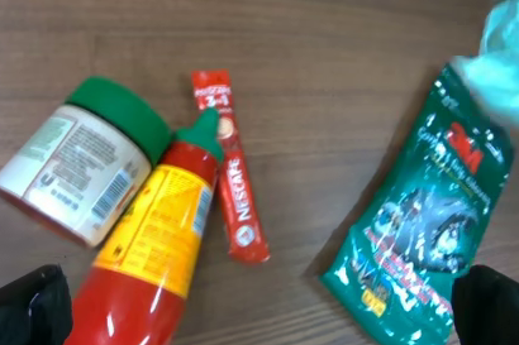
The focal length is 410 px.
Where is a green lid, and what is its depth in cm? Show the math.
Pixel: (99, 95)
Edge pixels: (81, 84), (167, 146)
Apparent span = √((167 - 81)² + (146 - 84)²) = 106 px
Actual span ≈ 6.2 cm
Distance = focal length × actual span / apparent span = 410 × 6.2 / 106 = 24.0 cm
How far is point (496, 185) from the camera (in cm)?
44.2
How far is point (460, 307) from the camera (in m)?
0.099
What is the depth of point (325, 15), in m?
0.412
